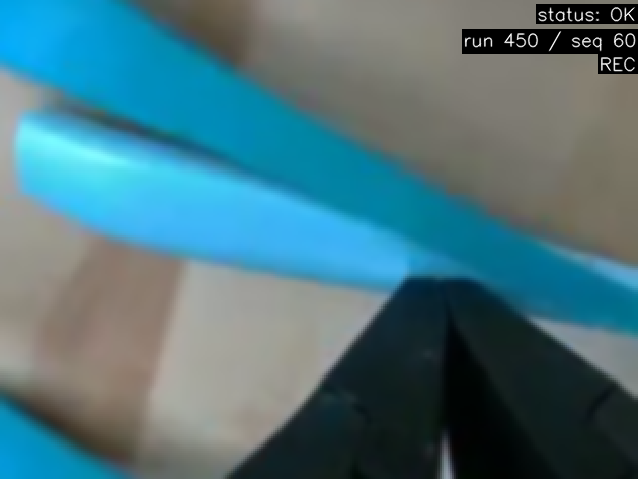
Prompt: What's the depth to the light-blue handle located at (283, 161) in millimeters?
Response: 111 millimetres

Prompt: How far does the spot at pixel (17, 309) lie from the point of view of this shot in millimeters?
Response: 148 millimetres

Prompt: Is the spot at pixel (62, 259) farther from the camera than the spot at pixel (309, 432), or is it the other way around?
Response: the spot at pixel (62, 259)

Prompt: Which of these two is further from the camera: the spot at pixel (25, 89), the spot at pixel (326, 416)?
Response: the spot at pixel (25, 89)

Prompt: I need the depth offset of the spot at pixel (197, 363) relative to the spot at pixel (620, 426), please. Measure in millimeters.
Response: 74 millimetres

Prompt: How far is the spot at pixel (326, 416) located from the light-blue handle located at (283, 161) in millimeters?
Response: 48 millimetres

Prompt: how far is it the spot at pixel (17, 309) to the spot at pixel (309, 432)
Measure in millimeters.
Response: 94 millimetres

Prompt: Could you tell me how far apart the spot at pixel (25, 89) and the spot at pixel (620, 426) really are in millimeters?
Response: 95 millimetres

